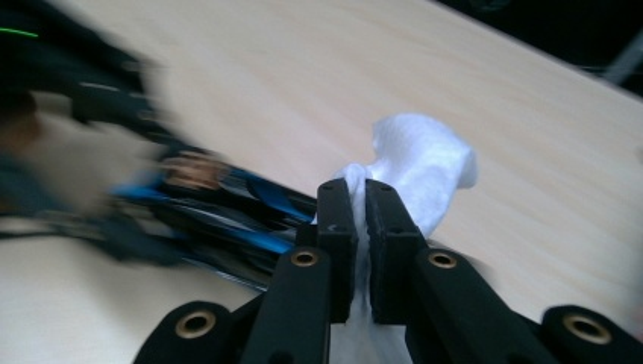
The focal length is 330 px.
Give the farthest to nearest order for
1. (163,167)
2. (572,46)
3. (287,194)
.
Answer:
(572,46) → (163,167) → (287,194)

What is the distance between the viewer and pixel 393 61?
12.71 inches

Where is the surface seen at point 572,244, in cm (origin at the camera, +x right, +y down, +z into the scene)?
(15.8, 4.0, 20.6)

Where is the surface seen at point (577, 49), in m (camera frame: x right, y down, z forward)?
(1.135, -0.588, 1.451)

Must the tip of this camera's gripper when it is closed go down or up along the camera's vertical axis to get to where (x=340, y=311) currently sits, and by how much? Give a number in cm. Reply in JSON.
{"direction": "down", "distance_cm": 2.3}

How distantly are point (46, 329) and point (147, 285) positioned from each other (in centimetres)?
4.3

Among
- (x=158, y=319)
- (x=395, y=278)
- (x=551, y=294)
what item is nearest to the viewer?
(x=395, y=278)

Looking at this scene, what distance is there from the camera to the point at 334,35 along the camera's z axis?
34.4cm

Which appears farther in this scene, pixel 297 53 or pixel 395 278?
pixel 297 53

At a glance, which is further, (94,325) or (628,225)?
(628,225)

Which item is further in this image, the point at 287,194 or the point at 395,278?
the point at 287,194

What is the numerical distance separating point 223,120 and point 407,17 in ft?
0.893

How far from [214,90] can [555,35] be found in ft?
5.780

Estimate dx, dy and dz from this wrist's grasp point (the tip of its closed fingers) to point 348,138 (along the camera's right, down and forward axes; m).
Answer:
(0.011, -0.039, 0.134)

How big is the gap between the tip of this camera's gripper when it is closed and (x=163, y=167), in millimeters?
77

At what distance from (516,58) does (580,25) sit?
4.895 ft

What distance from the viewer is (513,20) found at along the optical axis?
1539 millimetres

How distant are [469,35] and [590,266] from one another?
28.3 centimetres

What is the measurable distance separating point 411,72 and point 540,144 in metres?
0.128

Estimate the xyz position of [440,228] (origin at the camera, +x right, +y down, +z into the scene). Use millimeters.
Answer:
(74, 29, 204)

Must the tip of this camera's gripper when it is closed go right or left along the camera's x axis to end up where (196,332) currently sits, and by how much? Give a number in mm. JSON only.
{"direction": "left", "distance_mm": 29}

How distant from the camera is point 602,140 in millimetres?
278

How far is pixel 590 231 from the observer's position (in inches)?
8.42

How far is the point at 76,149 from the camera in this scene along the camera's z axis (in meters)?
0.214

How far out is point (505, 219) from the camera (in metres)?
0.214

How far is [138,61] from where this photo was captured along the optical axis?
141 millimetres

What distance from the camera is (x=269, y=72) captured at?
0.291 metres
